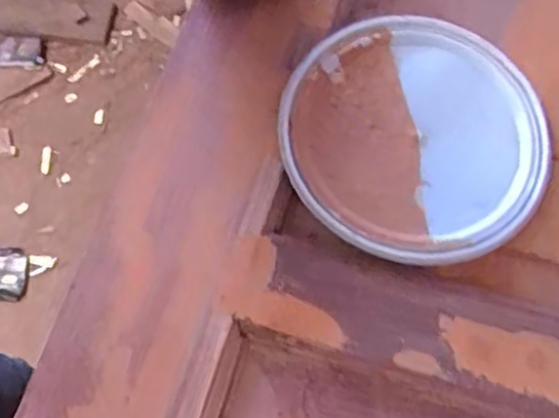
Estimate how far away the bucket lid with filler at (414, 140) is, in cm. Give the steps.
Opposite edges: (278, 140), (551, 140)
Physical size ≈ 18.0 cm
Size in pixels = 551 - 278 = 273 px
Focal length ≈ 660 px
Distance from the camera = focal length * physical size / size in pixels = 660 * 18.0 / 273 = 43.5 cm
